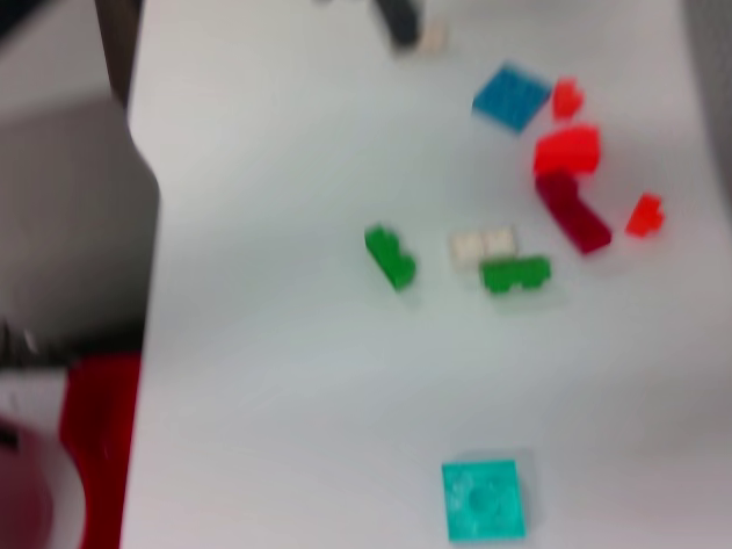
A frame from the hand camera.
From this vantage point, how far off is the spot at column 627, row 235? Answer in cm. 35.4 centimetres from the camera.
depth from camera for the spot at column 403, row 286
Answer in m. Maybe 0.349 metres.
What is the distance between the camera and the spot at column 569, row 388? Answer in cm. Its depth is about 32.3 centimetres.
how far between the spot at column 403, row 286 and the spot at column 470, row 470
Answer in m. About 0.095 metres.
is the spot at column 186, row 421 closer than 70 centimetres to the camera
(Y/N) Y
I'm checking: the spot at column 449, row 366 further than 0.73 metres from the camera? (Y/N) N
